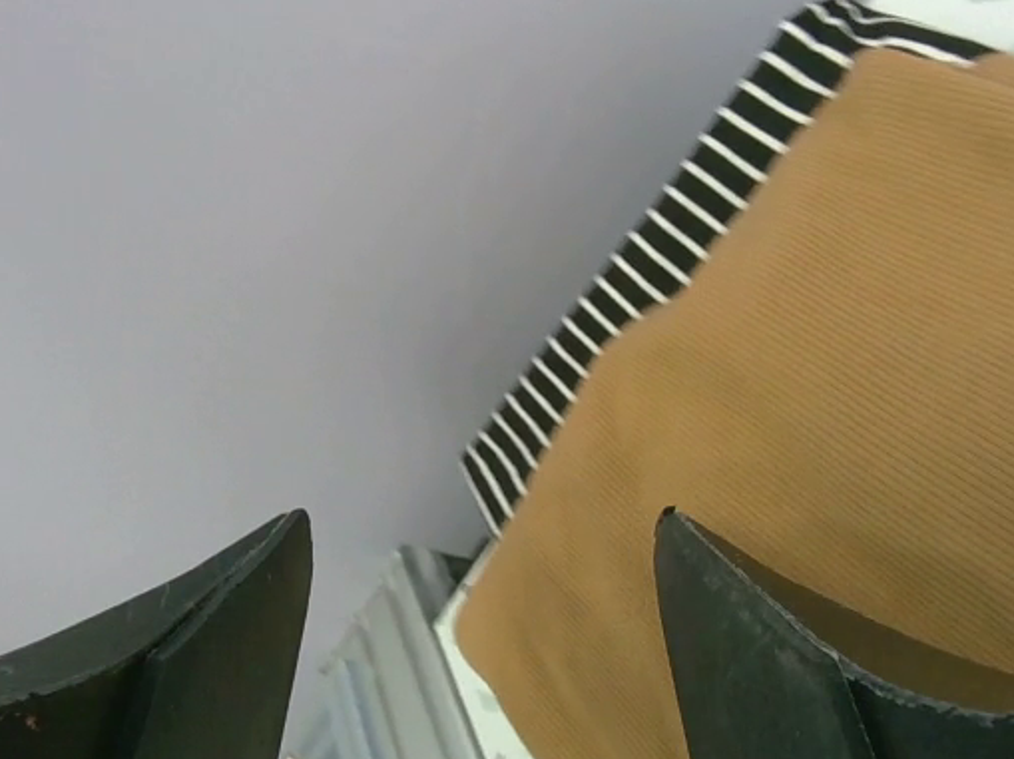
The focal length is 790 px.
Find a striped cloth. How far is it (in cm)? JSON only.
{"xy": [805, 62], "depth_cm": 23.6}
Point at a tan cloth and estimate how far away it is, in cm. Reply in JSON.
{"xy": [867, 397], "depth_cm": 15.1}
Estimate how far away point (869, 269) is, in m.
0.16
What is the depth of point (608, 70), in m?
0.26
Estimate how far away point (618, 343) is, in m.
0.20
